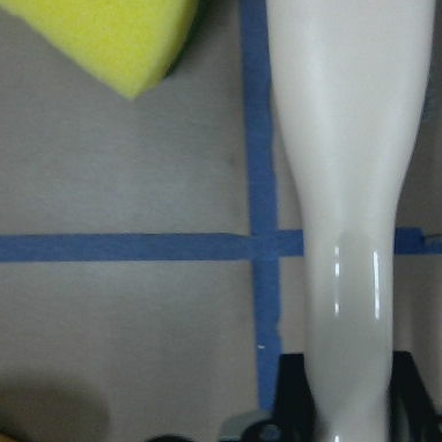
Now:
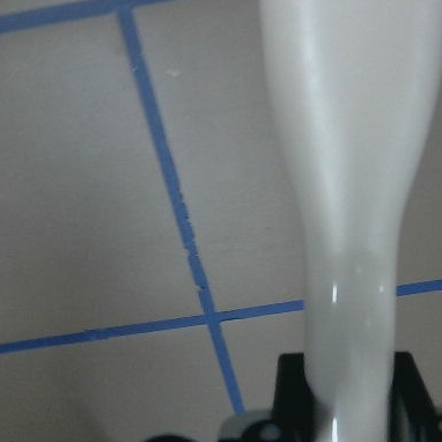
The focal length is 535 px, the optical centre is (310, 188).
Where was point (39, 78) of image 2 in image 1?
[94, 336]
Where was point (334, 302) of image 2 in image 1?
moved
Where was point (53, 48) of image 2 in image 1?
[132, 295]
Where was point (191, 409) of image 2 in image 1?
out of view
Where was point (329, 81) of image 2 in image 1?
moved
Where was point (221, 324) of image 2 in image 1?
out of view
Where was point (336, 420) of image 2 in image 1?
moved
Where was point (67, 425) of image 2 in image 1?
out of view
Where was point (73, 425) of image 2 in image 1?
out of view
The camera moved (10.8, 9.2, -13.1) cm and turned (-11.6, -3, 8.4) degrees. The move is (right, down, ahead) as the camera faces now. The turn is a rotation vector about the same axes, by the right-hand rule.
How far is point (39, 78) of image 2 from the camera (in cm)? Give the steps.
Same point in image 1: (94, 336)
Lens distortion: small
Corrected for the turn = (94, 336) rotated by (11.6, 3, -8.4) degrees = (148, 249)
Parallax in y = 249 - 78 = 171 px
Pixels from centre = 249 - 188 = 61 px
Depth = (focal length * move down - pixels from centre * move ahead) / parallax = (535 * 9.2 - 61 * (-13.1)) / 171 = (4922 - (-799.1)) / 171 = 5721.1 / 171 = 33.5 cm
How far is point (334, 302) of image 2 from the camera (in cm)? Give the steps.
Same point in image 1: it moved, so can't triangulate
Estimated depth ~ 11.9 cm
